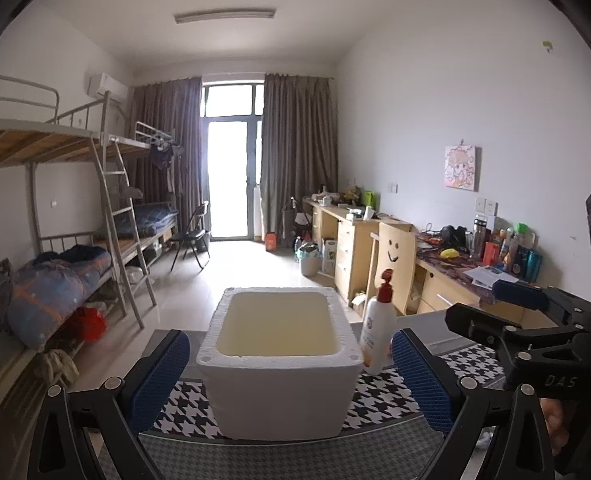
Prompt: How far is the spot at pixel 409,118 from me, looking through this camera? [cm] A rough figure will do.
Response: 182 centimetres

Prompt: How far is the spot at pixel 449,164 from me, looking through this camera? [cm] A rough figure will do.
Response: 142 centimetres

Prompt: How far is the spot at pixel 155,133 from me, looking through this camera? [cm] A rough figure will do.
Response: 252 centimetres

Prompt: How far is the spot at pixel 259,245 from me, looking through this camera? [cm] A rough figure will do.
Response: 368 centimetres

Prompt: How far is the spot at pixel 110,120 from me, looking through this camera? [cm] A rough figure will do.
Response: 248 centimetres

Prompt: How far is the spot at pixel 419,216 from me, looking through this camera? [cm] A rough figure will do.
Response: 184 centimetres

